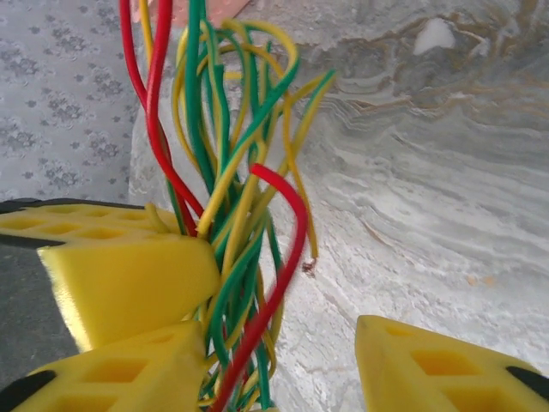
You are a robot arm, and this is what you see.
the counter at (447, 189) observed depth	17.0 centimetres
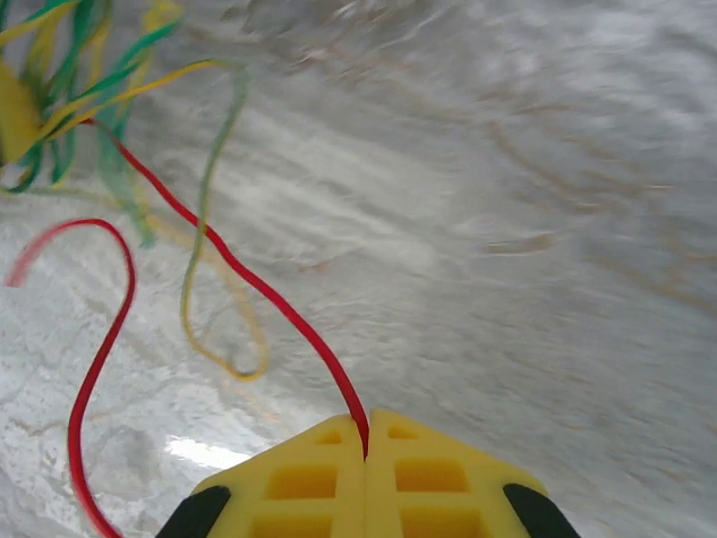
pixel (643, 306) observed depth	15.5 centimetres
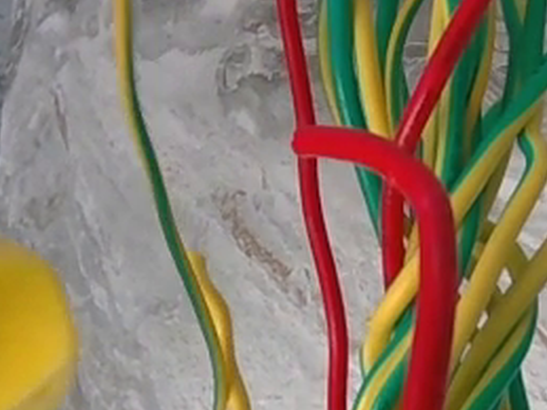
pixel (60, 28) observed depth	56.2 centimetres
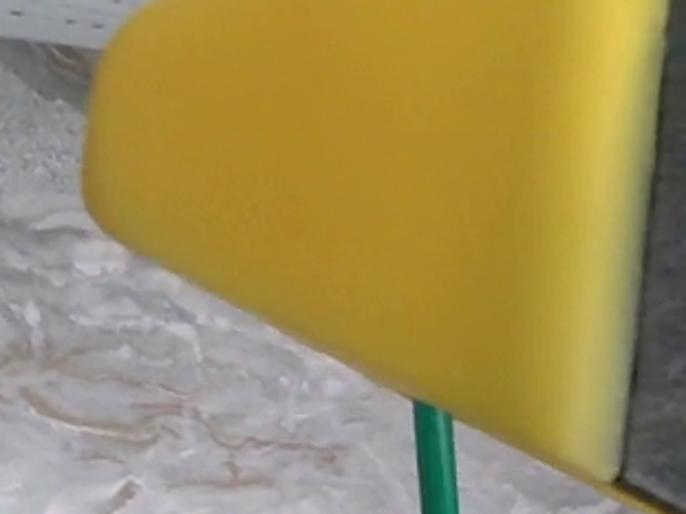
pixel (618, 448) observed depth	4.2 centimetres
